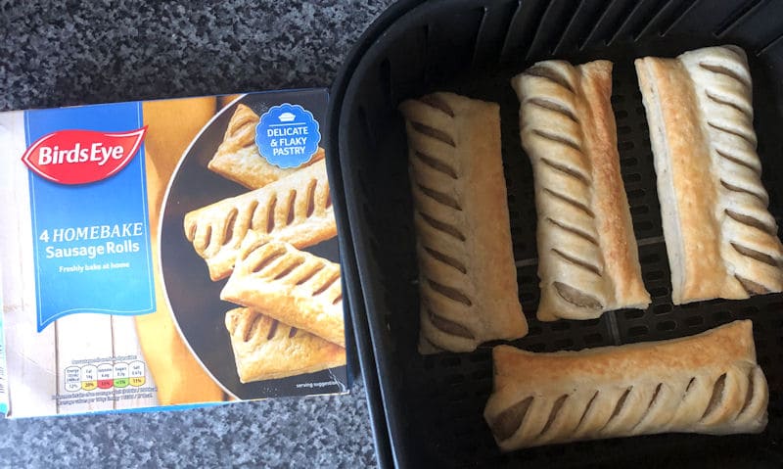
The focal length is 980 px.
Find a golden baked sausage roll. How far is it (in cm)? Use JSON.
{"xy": [629, 390], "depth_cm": 46.5}
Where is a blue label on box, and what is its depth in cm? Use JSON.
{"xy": [89, 211], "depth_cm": 48.5}
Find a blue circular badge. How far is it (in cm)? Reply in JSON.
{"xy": [288, 135], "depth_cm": 48.5}
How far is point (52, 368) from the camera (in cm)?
47.7
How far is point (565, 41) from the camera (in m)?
0.492
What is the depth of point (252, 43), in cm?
50.3
